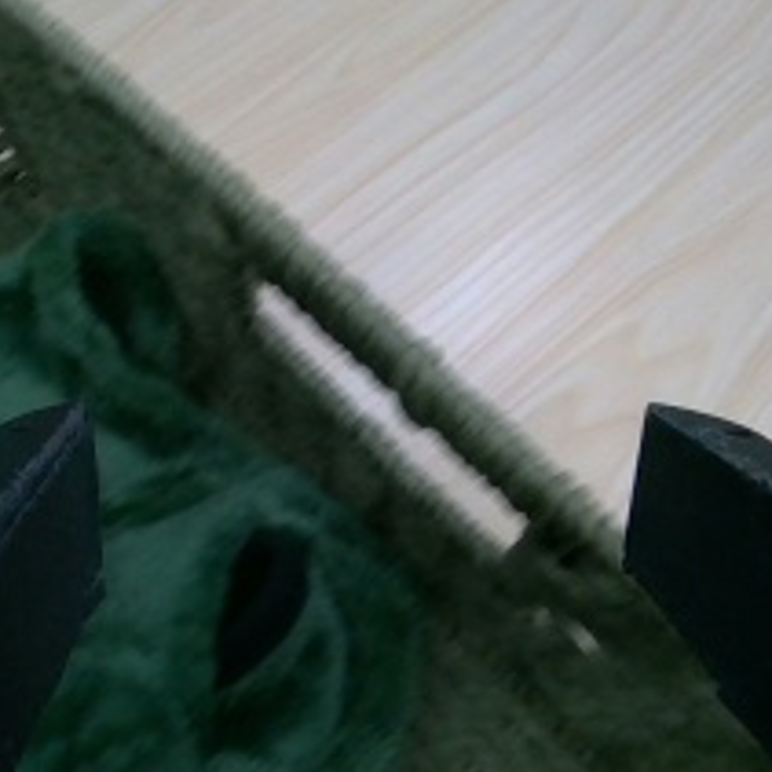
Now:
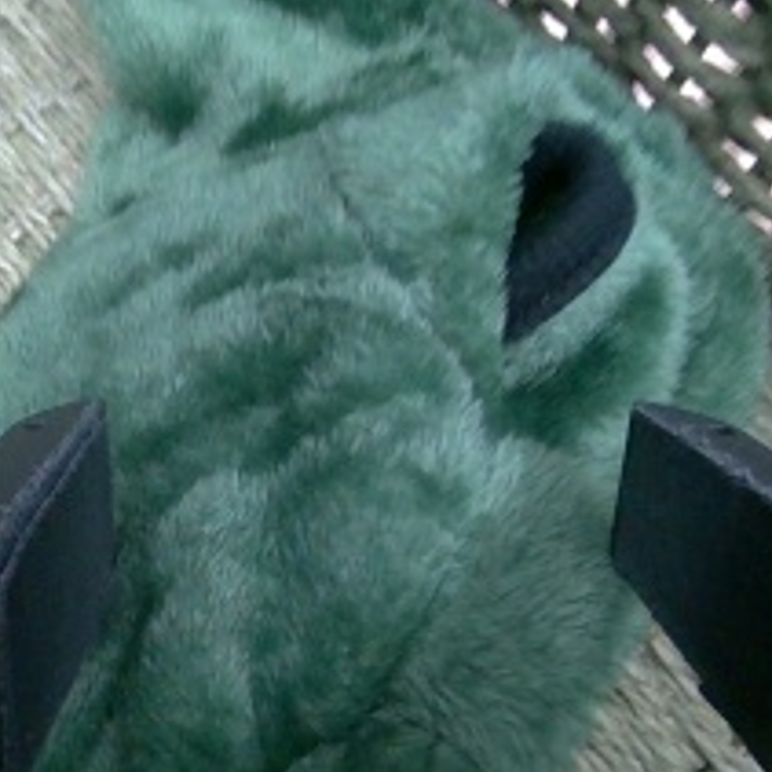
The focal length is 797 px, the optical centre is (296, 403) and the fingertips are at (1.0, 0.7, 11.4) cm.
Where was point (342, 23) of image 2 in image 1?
[142, 441]
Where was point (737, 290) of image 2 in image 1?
[391, 631]
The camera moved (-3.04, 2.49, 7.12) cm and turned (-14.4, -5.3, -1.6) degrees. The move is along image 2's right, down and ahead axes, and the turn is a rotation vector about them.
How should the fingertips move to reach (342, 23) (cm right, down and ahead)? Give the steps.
In image 1: (142, 441)
Lens distortion: small
With the camera's turn undone = (142, 441) rotated by (14.4, 5.3, 1.6) degrees = (217, 236)
Parallax in y = 236 − 23 = 213 px
Pixels from centre = 236 − 403 = -167 px
Depth = (focal length × move down − pixels from centre × move ahead) / parallax = (797 × 2.49 − (-167) × 7.12) / 213 = (1984.53 − (-1189.04)) / 213 = 3173.57 / 213 = 14.9 cm
Right of the camera = (x − centre x) × depth / focal length = (342 − 296) × 14.9 / 797 = 0.9 cm
Down from the camera = (y − centre y) × depth / focal length = (23 − 403) × 14.9 / 797 = -7.1 cm
Offset = (right, down, depth) − fingertips = (0.9, -7.1, 14.9) − (1.0, 0.7, 11.4) = (-0.1, -7.8, 3.5) cm
Between the fingers? no
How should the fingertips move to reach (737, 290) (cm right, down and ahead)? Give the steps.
In image 1: (391, 631)
Lens distortion: small
With the camera's turn undone = (391, 631) rotated by (14.4, 5.3, 1.6) degrees = (458, 430)
Parallax in x = 458 − 737 = -279 px
Pixels from centre = 458 − 296 = 162 px
Depth = (focal length × move right − pixels from centre × move ahead) / parallax = (797 × (-3.04) − 162 × 7.12) / (-279) = (-2422.88 − 1153.44) / (-279) = -3576.32 / (-279) = 12.8 cm
Right of the camera = (x − centre x) × depth / focal length = (737 − 296) × 12.8 / 797 = 7.1 cm
Down from the camera = (y − centre y) × depth / focal length = (290 − 403) × 12.8 / 797 = -1.8 cm
Offset = (right, down, depth) − fingertips = (7.1, -1.8, 12.8) − (1.0, 0.7, 11.4) = (6.1, -2.5, 1.4) cm
Between the fingers? no
